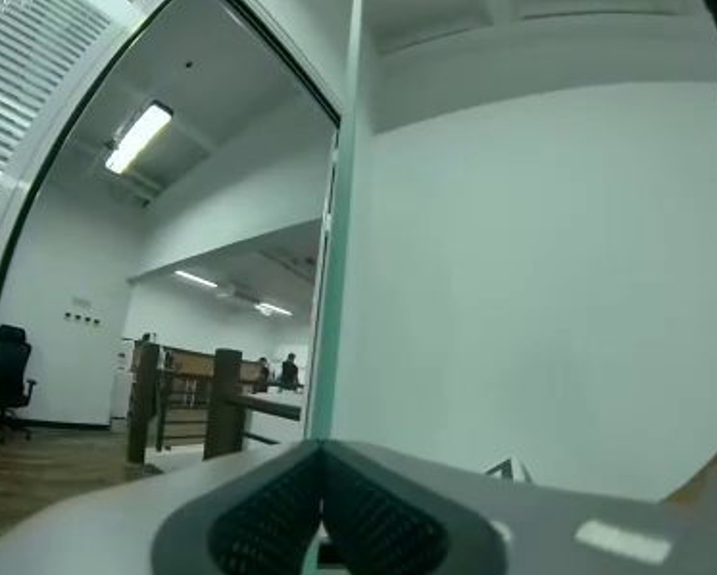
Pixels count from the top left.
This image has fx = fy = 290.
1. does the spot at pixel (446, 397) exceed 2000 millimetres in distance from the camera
No.
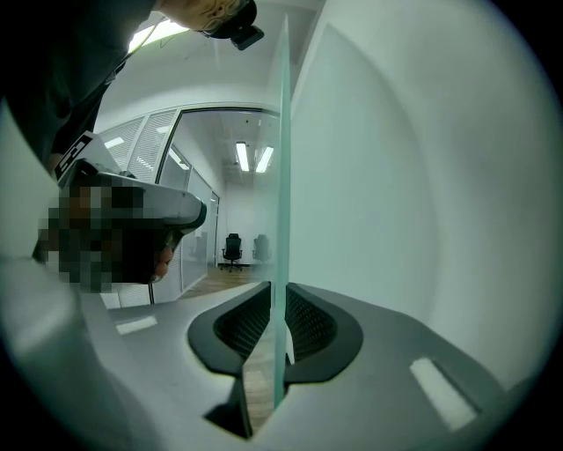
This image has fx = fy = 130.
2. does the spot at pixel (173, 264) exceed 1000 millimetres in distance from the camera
Yes.
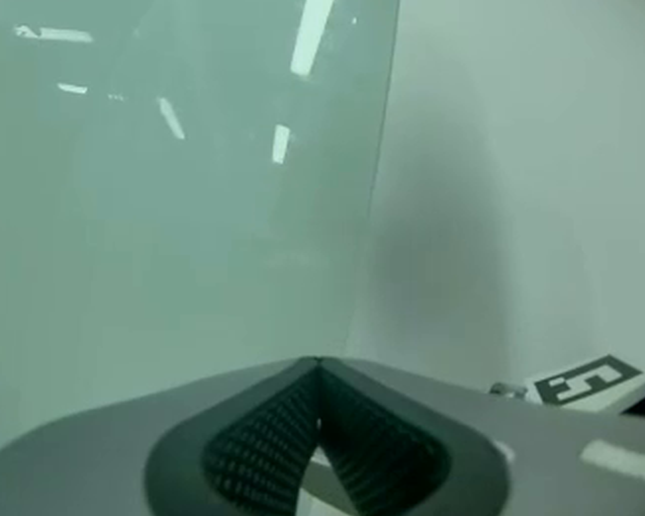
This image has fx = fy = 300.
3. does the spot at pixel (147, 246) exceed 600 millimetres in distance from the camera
No.
